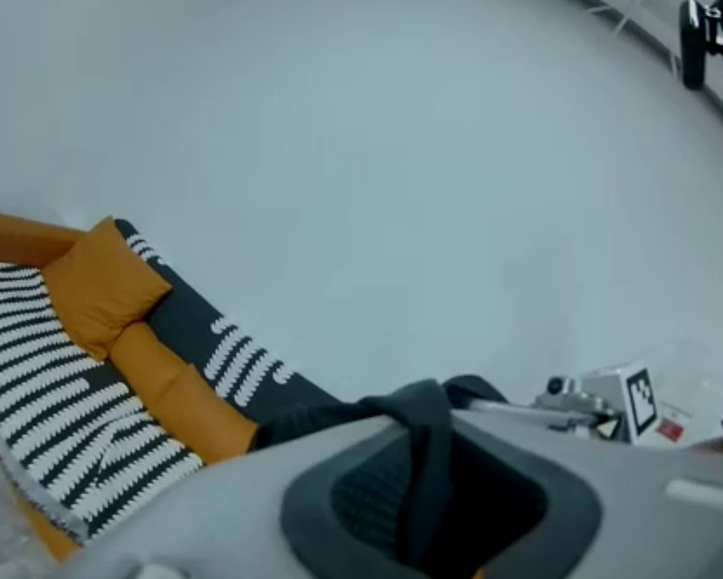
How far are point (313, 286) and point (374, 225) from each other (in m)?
0.253

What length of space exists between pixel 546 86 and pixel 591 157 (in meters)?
0.327

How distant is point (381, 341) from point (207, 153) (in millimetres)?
920

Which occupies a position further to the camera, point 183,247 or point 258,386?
point 183,247

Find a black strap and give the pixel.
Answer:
(421,472)

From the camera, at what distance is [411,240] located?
0.736 m

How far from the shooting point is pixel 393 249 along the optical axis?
74.5 centimetres

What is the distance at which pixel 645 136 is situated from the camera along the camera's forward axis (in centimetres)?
57.2

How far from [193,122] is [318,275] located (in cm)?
84.6

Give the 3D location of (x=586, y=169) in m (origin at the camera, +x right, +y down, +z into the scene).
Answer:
(0.741, -0.414, 0.632)

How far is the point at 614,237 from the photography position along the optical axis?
60.7 centimetres

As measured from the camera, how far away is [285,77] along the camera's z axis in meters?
0.837

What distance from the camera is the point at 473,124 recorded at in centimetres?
71.0

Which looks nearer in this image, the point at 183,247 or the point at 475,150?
the point at 475,150

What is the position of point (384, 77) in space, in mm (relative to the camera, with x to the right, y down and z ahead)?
(50, -741, 768)

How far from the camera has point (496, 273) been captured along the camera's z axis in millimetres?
686

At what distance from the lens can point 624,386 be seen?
133 mm
